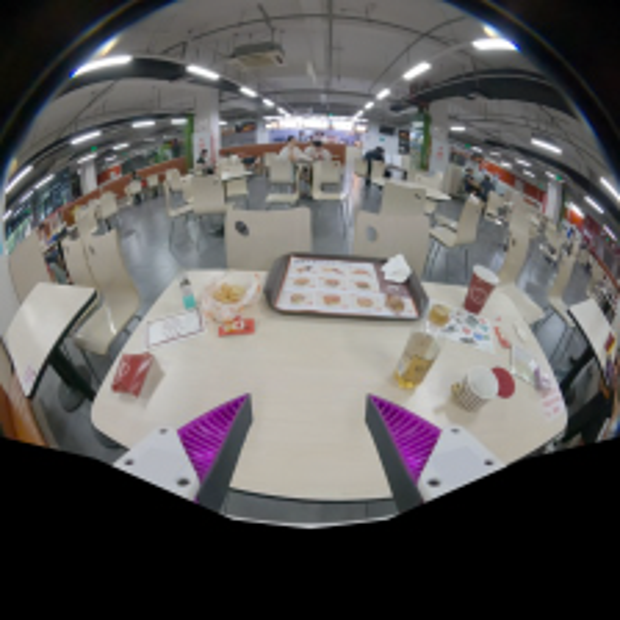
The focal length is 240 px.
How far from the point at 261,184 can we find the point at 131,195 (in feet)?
11.775

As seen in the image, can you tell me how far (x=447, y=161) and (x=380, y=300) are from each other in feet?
22.433

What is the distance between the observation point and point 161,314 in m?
0.561

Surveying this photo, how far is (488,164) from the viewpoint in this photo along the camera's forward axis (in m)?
4.825

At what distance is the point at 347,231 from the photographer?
3.060m

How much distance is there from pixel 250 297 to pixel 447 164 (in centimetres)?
704.9

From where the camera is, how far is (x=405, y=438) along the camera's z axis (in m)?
0.092

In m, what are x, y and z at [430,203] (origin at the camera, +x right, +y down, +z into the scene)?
(1.478, -1.308, 2.539)

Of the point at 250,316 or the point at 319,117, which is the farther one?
the point at 319,117

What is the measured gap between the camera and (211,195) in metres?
2.050

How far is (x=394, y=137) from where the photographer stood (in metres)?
5.773

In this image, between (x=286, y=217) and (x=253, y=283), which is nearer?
(x=253, y=283)

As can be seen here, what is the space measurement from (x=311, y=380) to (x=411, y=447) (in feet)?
1.188

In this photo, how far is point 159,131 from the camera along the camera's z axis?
14.765 feet

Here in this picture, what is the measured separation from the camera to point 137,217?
156.89 inches

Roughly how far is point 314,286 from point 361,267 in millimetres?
189

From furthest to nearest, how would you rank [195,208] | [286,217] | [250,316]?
[195,208], [286,217], [250,316]

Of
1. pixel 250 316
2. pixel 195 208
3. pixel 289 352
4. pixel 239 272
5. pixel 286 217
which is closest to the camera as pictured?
pixel 289 352

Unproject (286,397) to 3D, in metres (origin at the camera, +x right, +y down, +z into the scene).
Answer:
(-0.044, 0.156, 0.407)

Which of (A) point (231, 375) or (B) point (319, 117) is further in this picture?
(B) point (319, 117)

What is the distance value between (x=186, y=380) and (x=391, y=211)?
1737 mm

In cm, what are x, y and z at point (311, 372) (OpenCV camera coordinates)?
(0.0, 12.1, 45.1)

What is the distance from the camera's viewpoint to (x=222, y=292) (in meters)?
0.575
